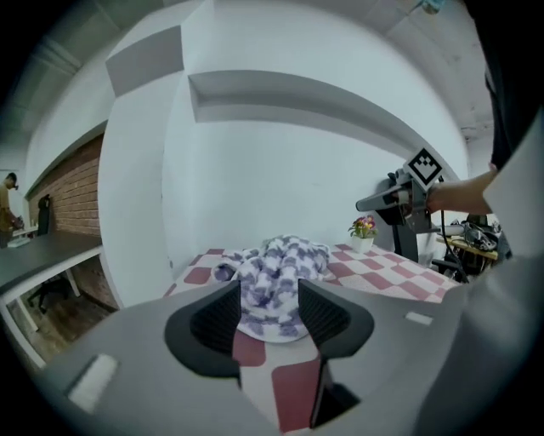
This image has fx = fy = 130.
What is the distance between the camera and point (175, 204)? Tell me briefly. Roughly 396 mm.
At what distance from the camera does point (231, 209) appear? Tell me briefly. It's roughly 539 mm from the lens.
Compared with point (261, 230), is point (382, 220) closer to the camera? No.
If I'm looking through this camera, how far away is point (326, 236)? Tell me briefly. 613 mm or so.
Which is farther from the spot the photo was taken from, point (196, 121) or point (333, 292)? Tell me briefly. It's point (196, 121).
